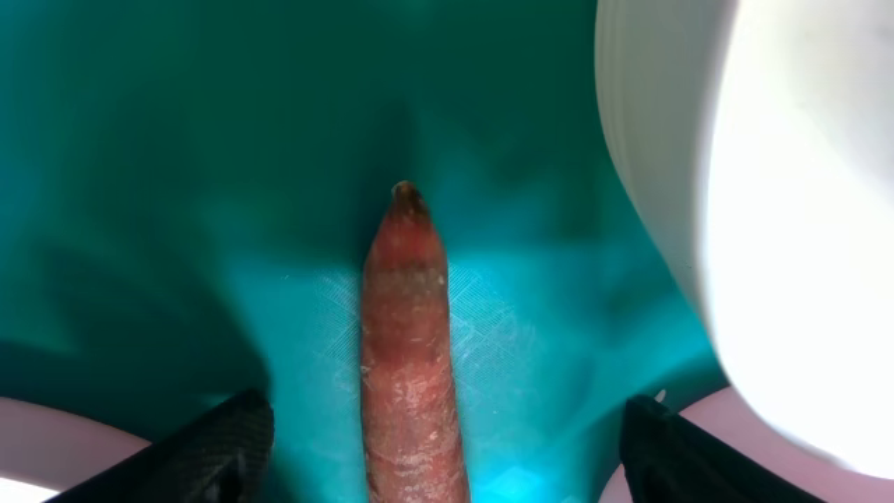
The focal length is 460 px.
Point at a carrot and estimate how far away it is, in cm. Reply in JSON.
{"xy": [411, 418], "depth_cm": 8.6}
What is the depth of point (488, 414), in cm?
11.1
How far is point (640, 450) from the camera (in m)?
0.087
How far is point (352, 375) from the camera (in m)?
0.100
